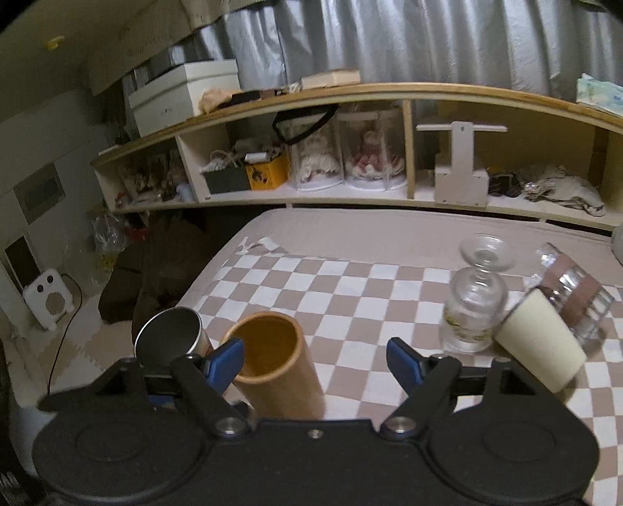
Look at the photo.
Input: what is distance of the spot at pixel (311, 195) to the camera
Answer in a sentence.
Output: The camera depth at the spot at pixel (311, 195) is 31.5 inches.
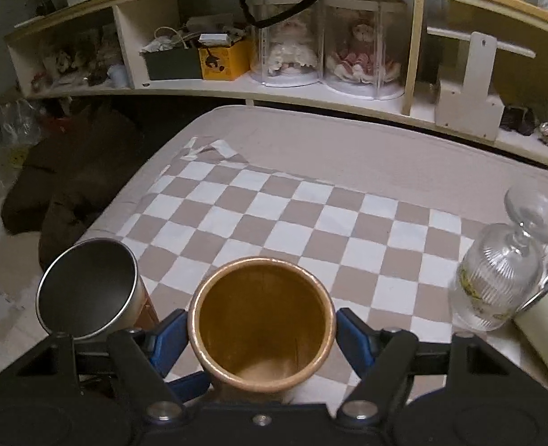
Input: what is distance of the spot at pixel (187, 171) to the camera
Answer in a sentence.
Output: The camera depth at the spot at pixel (187, 171) is 17.7 inches.
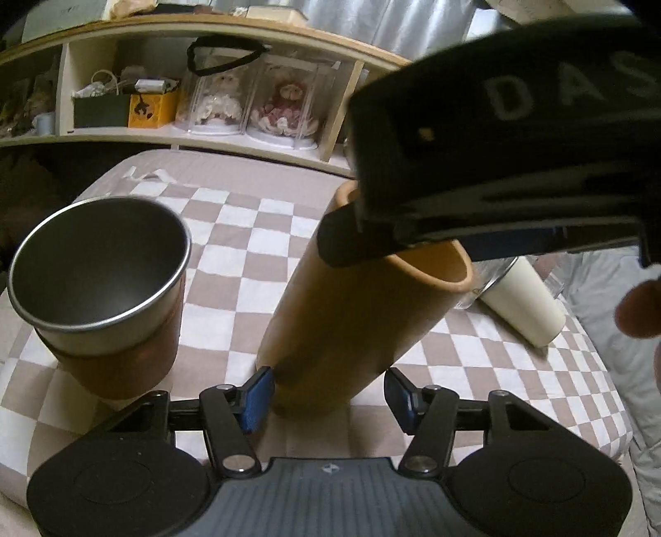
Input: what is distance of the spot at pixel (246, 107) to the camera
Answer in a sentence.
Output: The camera depth at the spot at pixel (246, 107) is 24.6 inches.
